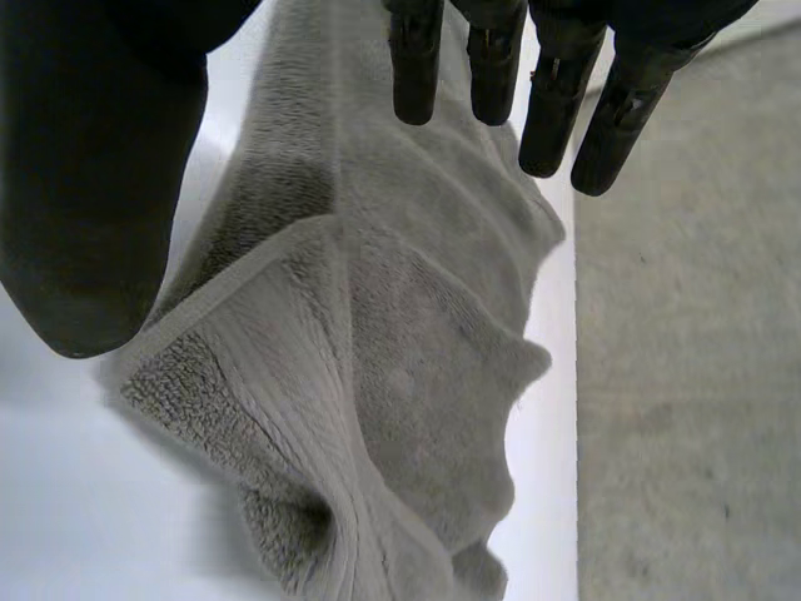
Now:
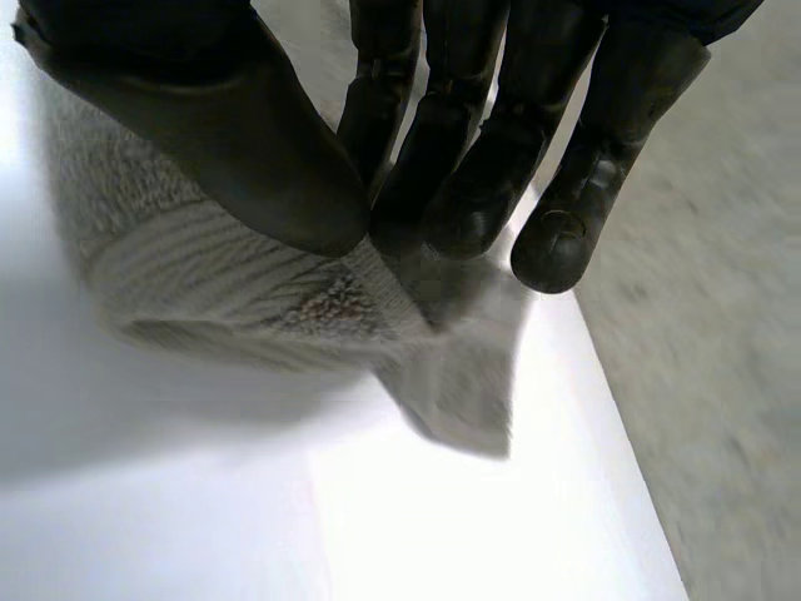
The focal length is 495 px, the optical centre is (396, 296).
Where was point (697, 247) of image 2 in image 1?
[719, 555]
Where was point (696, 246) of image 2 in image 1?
[718, 553]
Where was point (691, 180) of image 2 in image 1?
[733, 482]
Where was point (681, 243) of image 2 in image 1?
[703, 542]
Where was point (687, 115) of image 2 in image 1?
[749, 415]
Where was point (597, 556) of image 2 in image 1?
out of view
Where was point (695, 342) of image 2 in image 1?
out of view
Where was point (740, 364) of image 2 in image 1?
out of view
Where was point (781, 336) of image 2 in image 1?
out of view
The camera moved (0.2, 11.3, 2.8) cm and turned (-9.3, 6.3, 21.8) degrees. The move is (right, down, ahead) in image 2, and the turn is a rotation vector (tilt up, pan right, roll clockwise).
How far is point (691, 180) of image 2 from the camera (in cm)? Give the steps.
Same point in image 1: (733, 482)
Lens distortion: small
Without the rotation = (733, 482) rotated by (9.3, -6.3, -21.8) degrees = (678, 274)
Disparity in y = 274 − 180 = 94 px
Pixels from centre = 274 − 296 = -22 px
Depth = (focal length × move down − pixels from centre × move ahead) ÷ disparity = (495 × 11.3 − (-22) × 2.8) ÷ 94 = (5593.5 − (-61.6)) ÷ 94 = 5655.1 ÷ 94 = 60.2 cm
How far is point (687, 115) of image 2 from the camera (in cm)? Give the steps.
Same point in image 1: (749, 415)
Lens distortion: small
Without the rotation = (749, 415) rotated by (9.3, -6.3, -21.8) degrees = (675, 211)
Disparity in y = 211 − 115 = 96 px
Pixels from centre = 211 − 296 = -85 px
Depth = (focal length × move down − pixels from centre × move ahead) ÷ disparity = (495 × 11.3 − (-85) × 2.8) ÷ 96 = (5593.5 − (-238)) ÷ 96 = 5831.5 ÷ 96 = 60.7 cm
